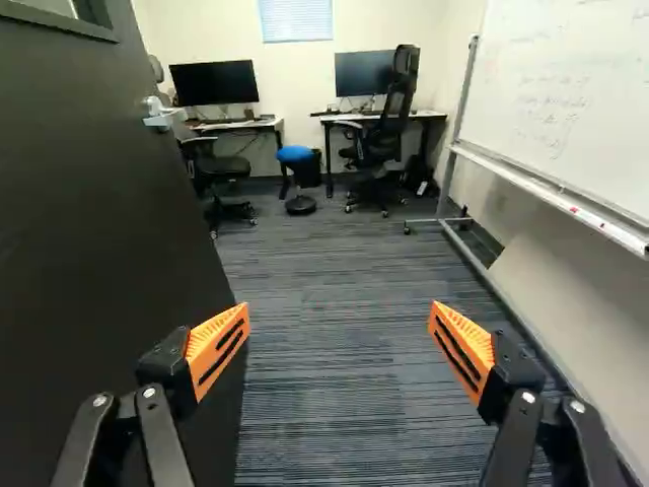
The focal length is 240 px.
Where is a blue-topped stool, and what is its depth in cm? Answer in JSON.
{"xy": [302, 159], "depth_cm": 206.8}
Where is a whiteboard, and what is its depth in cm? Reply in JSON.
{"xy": [558, 103], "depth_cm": 86.2}
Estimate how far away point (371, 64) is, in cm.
226.9
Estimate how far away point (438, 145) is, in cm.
256.3
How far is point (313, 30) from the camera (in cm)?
235.1
